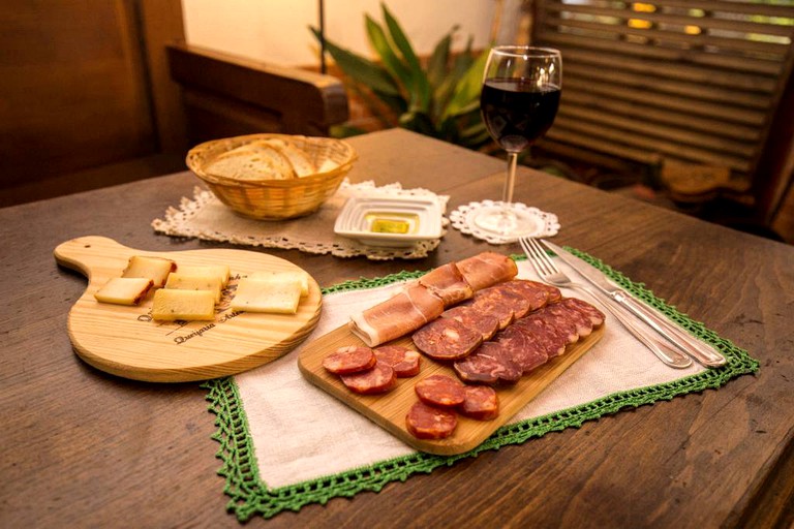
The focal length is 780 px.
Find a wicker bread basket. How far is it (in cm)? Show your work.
Location: (275, 190)
Endpoints: (196, 176), (349, 169)
Size in pixels = √((349 - 196)² + (176 - 169)²) = 153 px
Physical size ≈ 15.6 cm
Depth = focal length · physical size / size in pixels = 780 · 15.6 / 153 = 79.5 cm
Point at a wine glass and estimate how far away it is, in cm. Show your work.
Location: (517, 122)
Endpoints: (502, 238), (525, 45)
Size in pixels = √((525 - 502)² + (238 - 45)²) = 194 px
Physical size ≈ 19.7 cm
Depth = focal length · physical size / size in pixels = 780 · 19.7 / 194 = 79.2 cm
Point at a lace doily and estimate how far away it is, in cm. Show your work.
Location: (293, 230)
Endpoints: (152, 222), (448, 224)
Size in pixels = √((448 - 152)² + (224 - 222)²) = 296 px
Physical size ≈ 30.6 cm
Depth = focal length · physical size / size in pixels = 780 · 30.6 / 296 = 80.6 cm
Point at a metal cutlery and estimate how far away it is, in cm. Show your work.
Location: (641, 311)
Endpoints: (542, 241), (722, 365)
Size in pixels = √((722 - 542)² + (365 - 241)²) = 219 px
Physical size ≈ 18.7 cm
Depth = focal length · physical size / size in pixels = 780 · 18.7 / 219 = 66.6 cm
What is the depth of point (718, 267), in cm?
76.9
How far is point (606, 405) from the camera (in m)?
0.579
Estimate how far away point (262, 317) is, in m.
0.628
